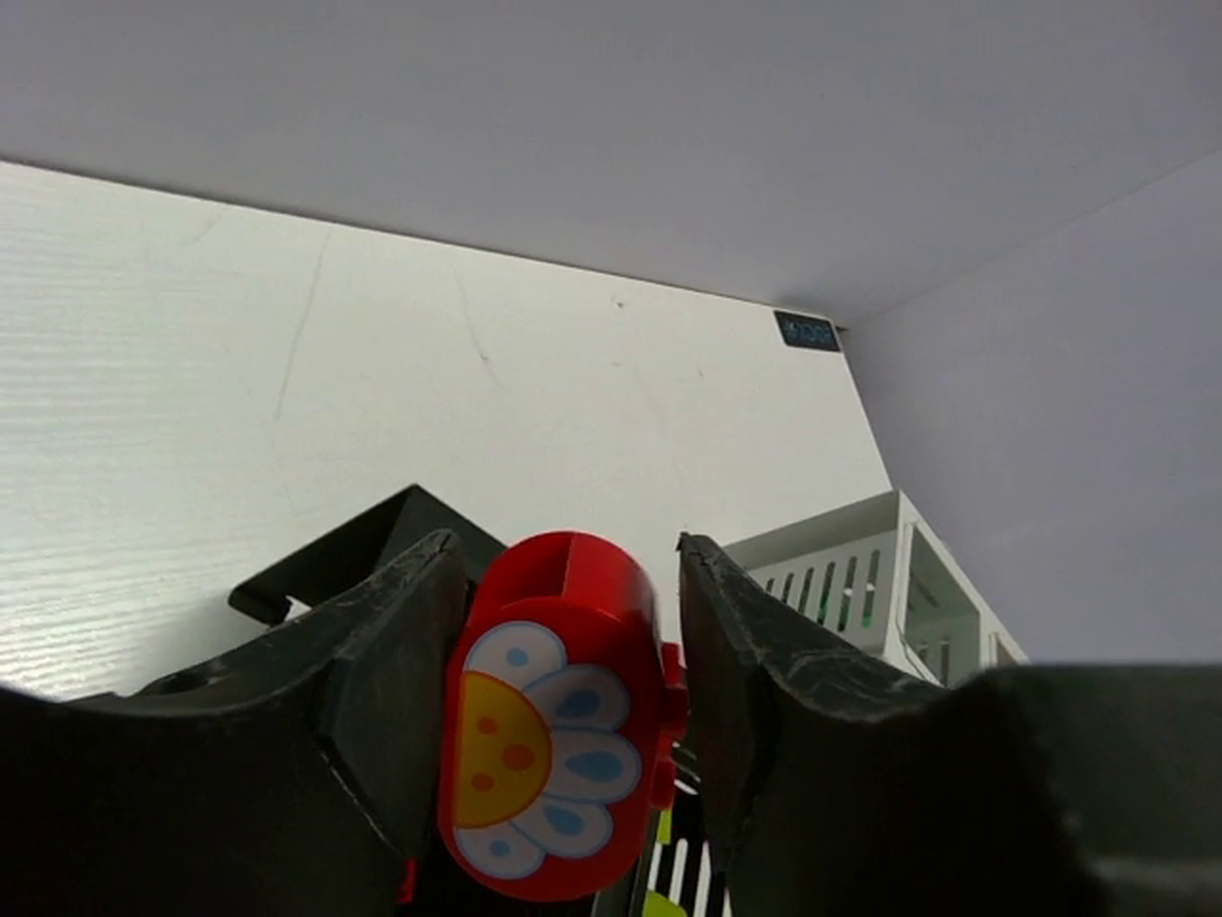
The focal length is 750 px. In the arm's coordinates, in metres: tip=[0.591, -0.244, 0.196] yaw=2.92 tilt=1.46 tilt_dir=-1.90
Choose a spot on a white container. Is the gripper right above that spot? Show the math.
White container: at (863, 568)
Going straight down, the gripper lands at: (569, 550)
Error right in the picture ≈ 0.246 m
Error up in the picture ≈ 0.084 m (measured parallel to the ground, though from here the point appears below the landing spot)
Picture right, in the arm's axes = (cos(yaw), sin(yaw)) = (cos(2.92), sin(2.92)) = (-0.976, 0.220)
Picture up, in the arm's axes = (-sin(yaw), cos(yaw)) = (-0.220, -0.976)
Move = error right * picture right + error up * picture up = 0.246 * (-0.976, 0.220) + 0.084 * (-0.220, -0.976) = (-0.259, -0.028) m
New position = tip + move = (0.591, -0.244) + (-0.259, -0.028) = (0.332, -0.272) m
Distance to move = sqrt((-0.259)^2 + (-0.028)^2) = 0.261 m
Lined up (within 0.02 m)? 0.261 >= 0.02, so no
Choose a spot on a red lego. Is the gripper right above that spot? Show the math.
Red lego: at (566, 696)
Going straight down, the gripper lands at: (569, 550)
Error right in the picture ≈ -0.009 m
Error up in the picture ≈ -0.032 m
Picture right, in the arm's axes = (cos(yaw), sin(yaw)) = (cos(2.92), sin(2.92)) = (-0.976, 0.220)
Picture up, in the arm's axes = (-sin(yaw), cos(yaw)) = (-0.220, -0.976)
Move = error right * picture right + error up * picture up = -0.009 * (-0.976, 0.220) + (-0.032) * (-0.220, -0.976) = (0.016, 0.029) m
New position = tip + move = (0.591, -0.244) + (0.016, 0.029) = (0.607, -0.215) m
Distance to move = sqrt(0.016^2 + 0.029^2) = 0.033 m
Lined up (within 0.02 m)? 0.033 >= 0.02, so no
